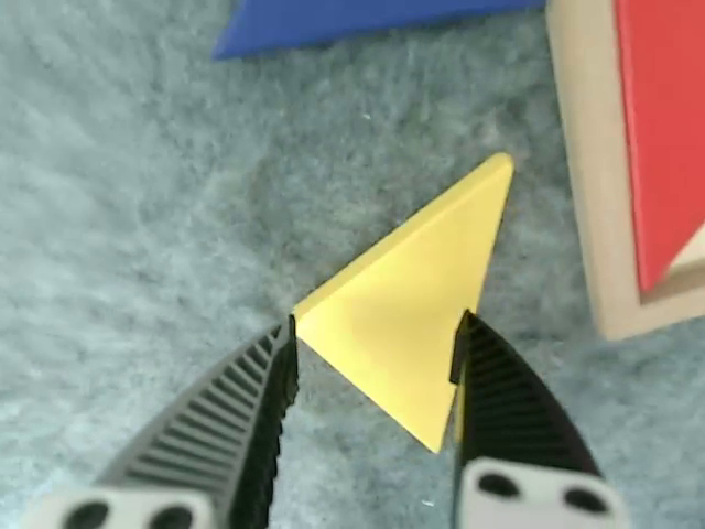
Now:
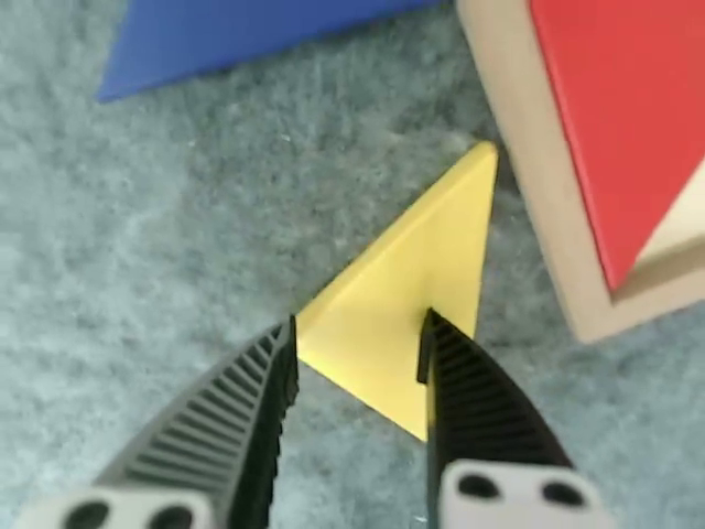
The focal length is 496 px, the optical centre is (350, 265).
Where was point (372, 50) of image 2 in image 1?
[463, 43]
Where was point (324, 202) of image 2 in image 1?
[391, 183]
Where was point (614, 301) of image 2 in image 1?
[643, 302]
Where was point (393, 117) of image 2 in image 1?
[469, 110]
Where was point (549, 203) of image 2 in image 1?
[600, 203]
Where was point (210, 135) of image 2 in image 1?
[299, 107]
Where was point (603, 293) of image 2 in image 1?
[634, 293]
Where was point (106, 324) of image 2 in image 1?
[164, 280]
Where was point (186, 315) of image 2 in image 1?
[243, 279]
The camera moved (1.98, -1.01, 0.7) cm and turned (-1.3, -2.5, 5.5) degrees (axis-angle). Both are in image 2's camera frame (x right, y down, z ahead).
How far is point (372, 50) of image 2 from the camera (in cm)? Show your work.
In image 1: (463, 43)
Lens distortion: small
With the camera's turn undone = (463, 43) rotated by (1.3, 2.5, -5.5) degrees = (464, 16)
Shift in x = 464 - 372 = 92 px
Pixels from centre = 464 - 350 = 114 px
Depth = (focal length * move right - pixels from centre * move ahead) / shift = (496 * 1.98 - 114 * 0.7) / 92 = (982.08 - 79.8) / 92 = 902.28 / 92 = 9.8 cm
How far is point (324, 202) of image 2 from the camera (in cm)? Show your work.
In image 1: (391, 183)
Lens distortion: small
With the camera's turn undone = (391, 183) rotated by (1.3, 2.5, -5.5) degrees = (404, 166)
Shift in x = 404 - 324 = 80 px
Pixels from centre = 404 - 350 = 54 px
Depth = (focal length * move right - pixels from centre * move ahead) / shift = (496 * 1.98 - 54 * 0.7) / 80 = (982.08 - 37.8) / 80 = 944.28 / 80 = 11.8 cm
